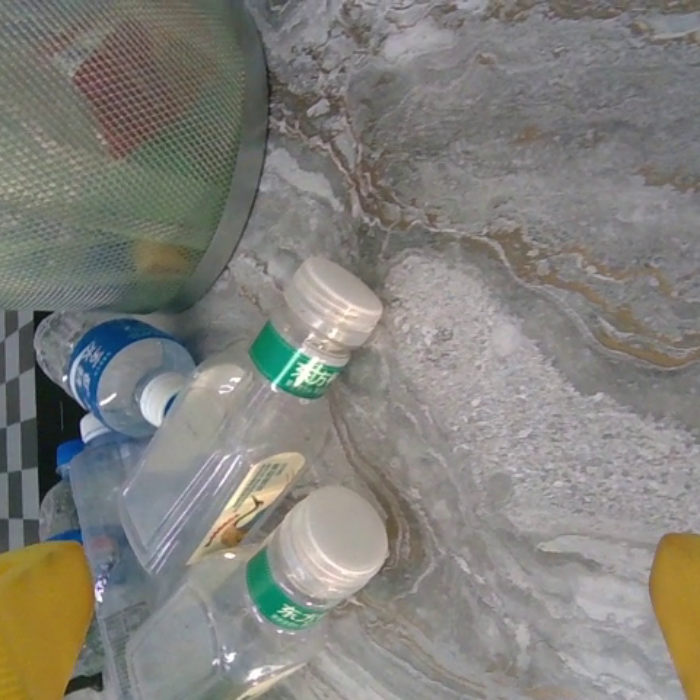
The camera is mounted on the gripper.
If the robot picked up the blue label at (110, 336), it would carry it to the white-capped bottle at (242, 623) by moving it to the right in the frame.
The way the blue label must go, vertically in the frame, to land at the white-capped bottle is down.
